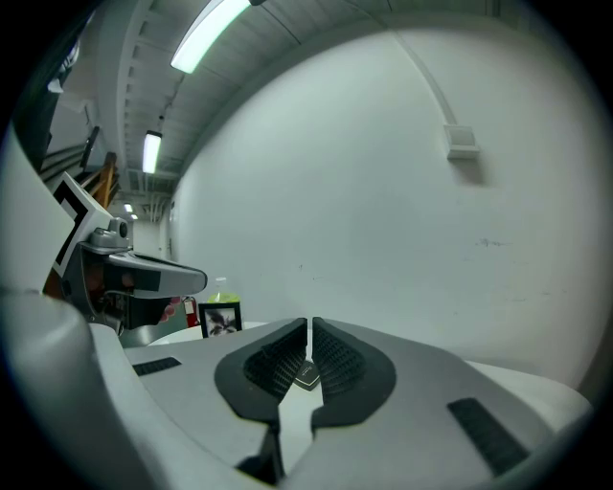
From the camera's viewpoint, the farther of point 358,344 and point 376,210 is point 376,210.
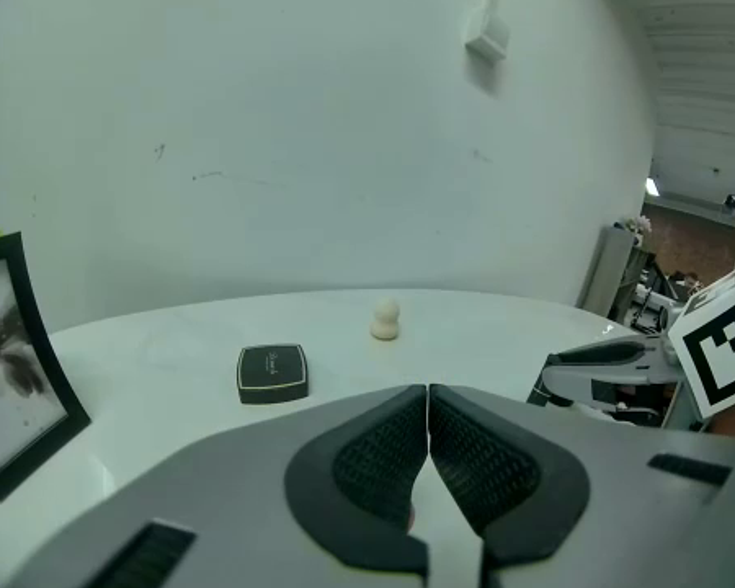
From the camera's viewpoint, the farther of point 394,204 and point 337,67 is point 394,204.
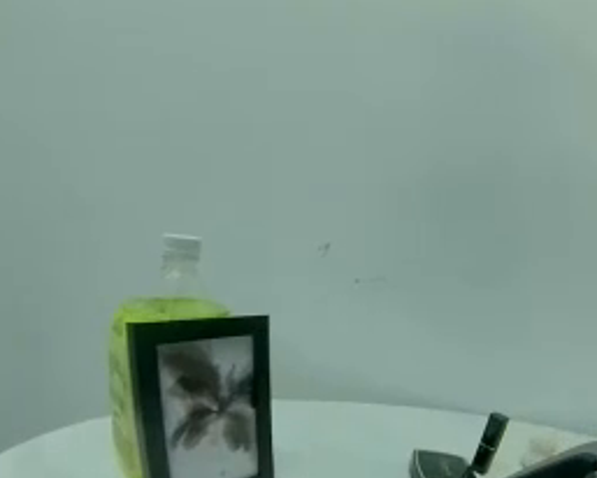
From the camera's viewpoint, the farther of point 484,365 and point 133,291 is point 133,291.
